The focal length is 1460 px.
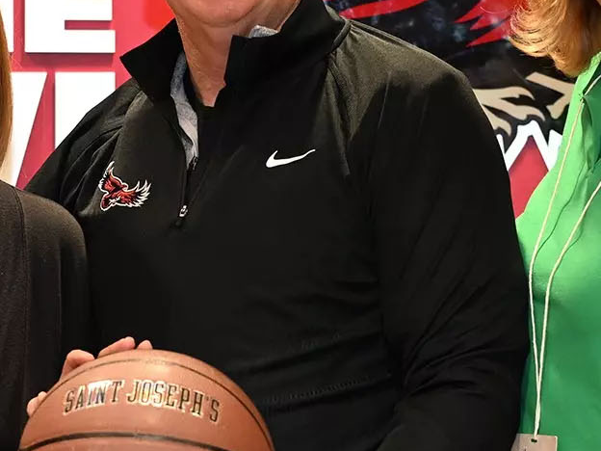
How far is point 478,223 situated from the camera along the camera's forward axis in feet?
6.63

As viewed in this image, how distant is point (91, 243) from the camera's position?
2200 mm

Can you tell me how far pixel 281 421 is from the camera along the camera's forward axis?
1977mm

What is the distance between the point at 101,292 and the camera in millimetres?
2164

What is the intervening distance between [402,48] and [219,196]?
355 millimetres

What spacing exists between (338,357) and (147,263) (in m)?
0.31

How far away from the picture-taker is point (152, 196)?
7.03ft

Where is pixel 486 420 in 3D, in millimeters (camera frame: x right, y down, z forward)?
(246, 258, 1941)

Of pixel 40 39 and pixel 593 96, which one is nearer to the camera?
pixel 593 96

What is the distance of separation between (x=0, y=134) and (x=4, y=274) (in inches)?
9.4

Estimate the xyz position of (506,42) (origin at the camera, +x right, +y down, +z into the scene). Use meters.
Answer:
(0.42, -0.38, 3.05)

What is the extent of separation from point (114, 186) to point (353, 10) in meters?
0.96

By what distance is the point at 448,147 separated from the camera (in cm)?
204

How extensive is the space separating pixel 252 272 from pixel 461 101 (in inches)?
15.1

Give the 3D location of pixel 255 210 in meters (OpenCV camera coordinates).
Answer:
(-0.06, -0.02, 2.04)

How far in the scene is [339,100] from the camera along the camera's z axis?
6.91ft

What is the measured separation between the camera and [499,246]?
2.04m

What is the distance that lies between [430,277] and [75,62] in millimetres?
1217

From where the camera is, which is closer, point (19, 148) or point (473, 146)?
point (473, 146)

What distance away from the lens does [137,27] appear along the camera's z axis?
2.96m

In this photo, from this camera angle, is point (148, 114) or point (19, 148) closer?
point (148, 114)
